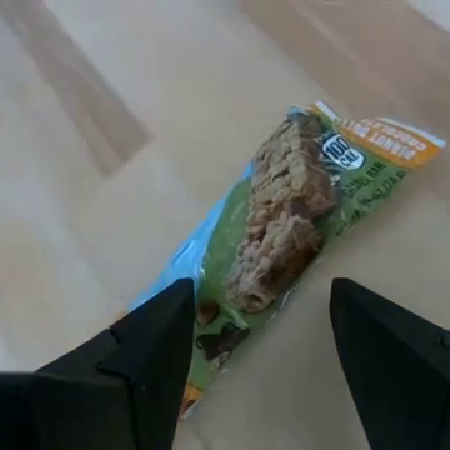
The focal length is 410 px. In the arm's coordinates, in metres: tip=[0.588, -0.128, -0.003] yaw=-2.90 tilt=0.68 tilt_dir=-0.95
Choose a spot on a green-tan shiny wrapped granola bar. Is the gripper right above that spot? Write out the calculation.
Green-tan shiny wrapped granola bar: pixel (295, 214)
Going straight down, the gripper lands at: (266, 299)
Gap right in the picture ~ 0.012 m
Gap up in the picture ~ 0.018 m
Picture right, in the arm's axes = (cos(yaw), sin(yaw)) = (cos(-2.90), sin(-2.90)) = (-0.971, -0.239)
Picture up, in the arm's axes = (-sin(yaw), cos(yaw)) = (0.239, -0.971)
Move = gap right * picture right + gap up * picture up = 0.012 * (-0.971, -0.239) + 0.018 * (0.239, -0.971) = (-0.007, -0.020) m
New position = tip + move = (0.588, -0.128) + (-0.007, -0.020) = (0.581, -0.148) m
Distance to move = sqrt((-0.007)**2 + (-0.020)**2) = 0.021 m
Lined up (within 0.02 m)? 0.021 >= 0.02, so no
